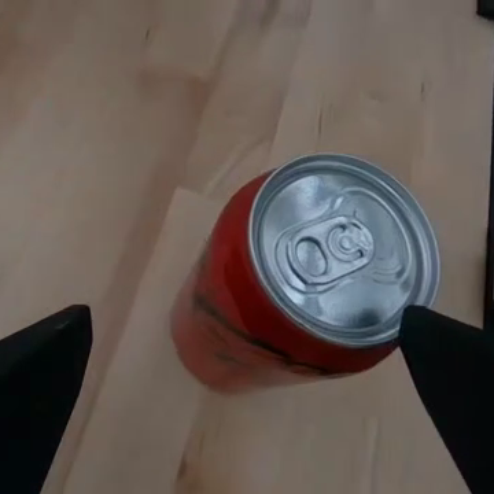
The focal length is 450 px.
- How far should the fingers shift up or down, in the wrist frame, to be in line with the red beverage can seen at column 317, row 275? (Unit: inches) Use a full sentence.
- On the wrist cam picture, the red beverage can seen at column 317, row 275 is away from where the fingers aim, vertically, by 0.4 in up.
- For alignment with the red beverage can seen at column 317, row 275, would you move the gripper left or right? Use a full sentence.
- The side of the gripper that the red beverage can seen at column 317, row 275 is on is the right.
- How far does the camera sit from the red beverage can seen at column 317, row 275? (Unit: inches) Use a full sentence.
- In this image, the depth of the red beverage can seen at column 317, row 275 is roughly 4.5 in.
